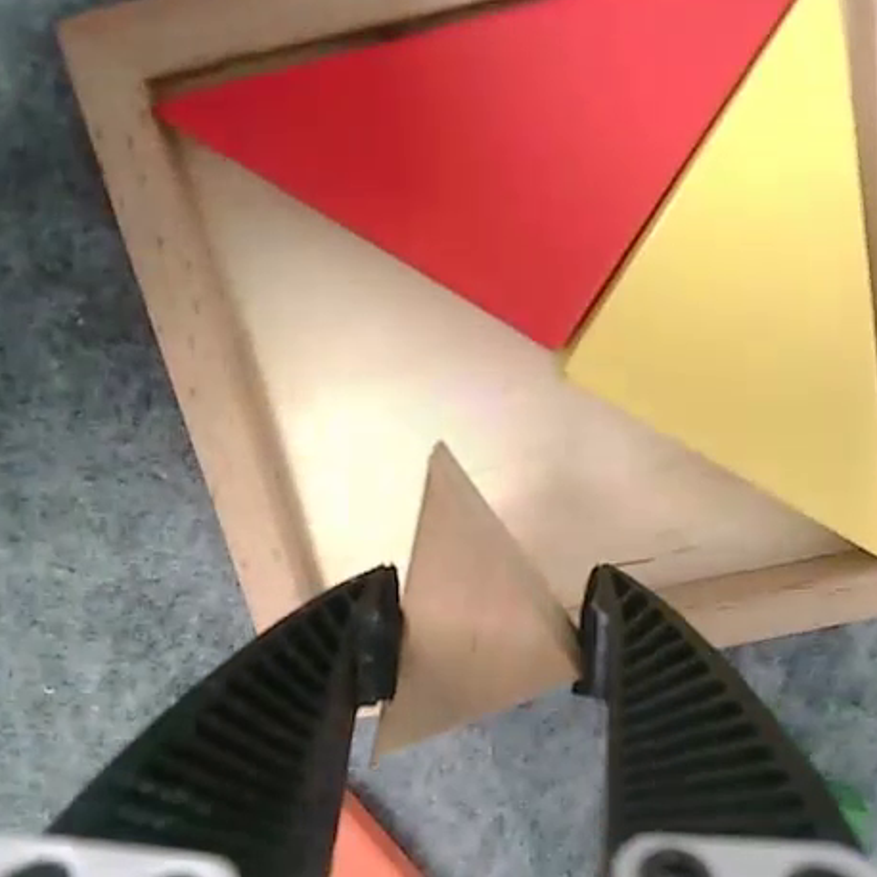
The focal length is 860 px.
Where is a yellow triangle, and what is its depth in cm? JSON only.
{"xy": [732, 328], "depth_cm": 14.0}
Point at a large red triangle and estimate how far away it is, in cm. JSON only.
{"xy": [502, 146], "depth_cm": 13.0}
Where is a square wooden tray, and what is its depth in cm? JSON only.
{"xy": [322, 364], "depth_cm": 14.4}
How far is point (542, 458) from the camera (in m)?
0.153
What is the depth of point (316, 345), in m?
0.143
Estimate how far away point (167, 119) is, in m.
0.126
